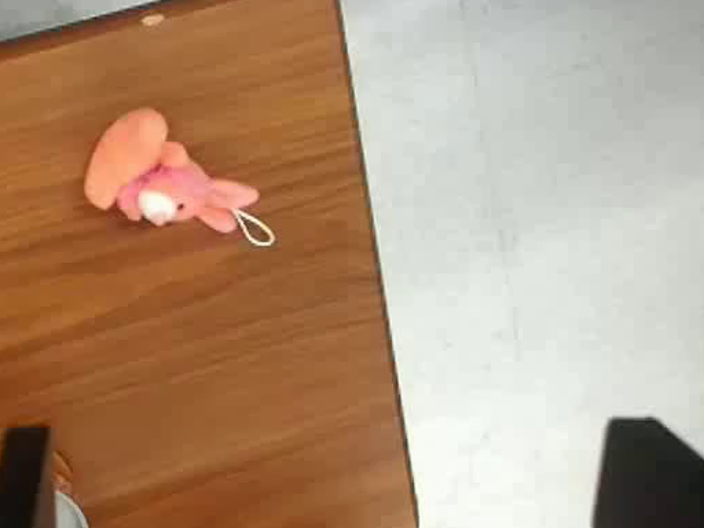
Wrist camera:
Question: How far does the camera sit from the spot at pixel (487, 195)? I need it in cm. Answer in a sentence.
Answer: The spot at pixel (487, 195) lies at roughly 138.4 cm from the camera.

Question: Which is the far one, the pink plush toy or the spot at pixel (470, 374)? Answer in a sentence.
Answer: Depth comparison of the pink plush toy and the spot at pixel (470, 374): the farther is the spot at pixel (470, 374).

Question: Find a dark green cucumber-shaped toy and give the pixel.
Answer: I can't spot any dark green cucumber-shaped toy.

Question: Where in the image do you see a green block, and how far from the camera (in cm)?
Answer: The camera can't see the green block from here.

